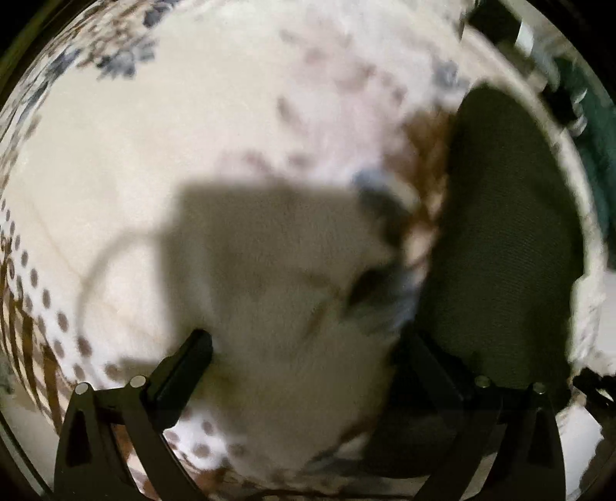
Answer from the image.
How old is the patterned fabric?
Can't tell from the photo.
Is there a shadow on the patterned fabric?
Yes, a shadow falls across the fabric.
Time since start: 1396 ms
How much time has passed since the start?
1396 ms have passed since the start.
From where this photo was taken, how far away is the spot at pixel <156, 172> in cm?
8.9
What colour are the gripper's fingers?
Black.
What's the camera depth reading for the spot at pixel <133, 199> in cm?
8.7
